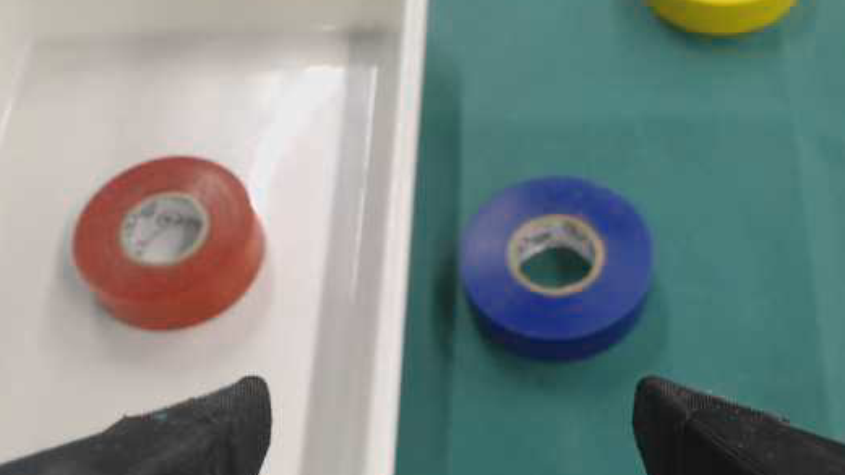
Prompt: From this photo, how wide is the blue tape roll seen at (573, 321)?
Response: approx. 7.3 cm

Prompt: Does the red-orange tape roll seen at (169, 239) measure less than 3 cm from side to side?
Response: no

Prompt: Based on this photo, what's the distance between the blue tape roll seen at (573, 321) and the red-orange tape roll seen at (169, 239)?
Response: approx. 17.5 cm

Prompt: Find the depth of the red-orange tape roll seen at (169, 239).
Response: approx. 43.5 cm

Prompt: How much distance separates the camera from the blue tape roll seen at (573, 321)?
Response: approx. 38.6 cm

